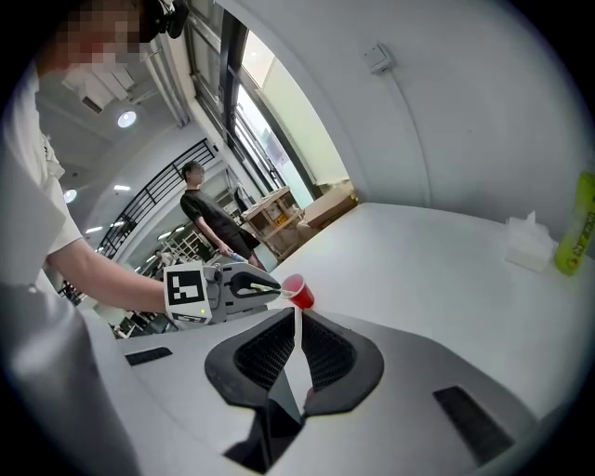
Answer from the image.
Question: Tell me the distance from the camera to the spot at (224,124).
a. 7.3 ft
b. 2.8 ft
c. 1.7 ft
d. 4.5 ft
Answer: a.

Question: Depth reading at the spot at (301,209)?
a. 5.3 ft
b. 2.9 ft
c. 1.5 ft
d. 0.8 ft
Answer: a.

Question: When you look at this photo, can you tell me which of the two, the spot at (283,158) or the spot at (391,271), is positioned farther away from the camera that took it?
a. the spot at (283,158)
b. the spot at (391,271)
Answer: a.

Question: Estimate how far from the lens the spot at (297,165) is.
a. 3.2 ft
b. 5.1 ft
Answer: b.

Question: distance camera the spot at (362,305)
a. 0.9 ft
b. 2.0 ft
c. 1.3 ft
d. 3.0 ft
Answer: a.

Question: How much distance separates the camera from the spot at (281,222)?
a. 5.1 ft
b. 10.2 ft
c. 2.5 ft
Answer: a.

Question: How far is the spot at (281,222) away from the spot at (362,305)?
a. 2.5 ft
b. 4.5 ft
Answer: b.

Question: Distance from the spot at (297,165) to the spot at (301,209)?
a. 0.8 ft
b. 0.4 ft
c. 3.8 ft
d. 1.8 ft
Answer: d.

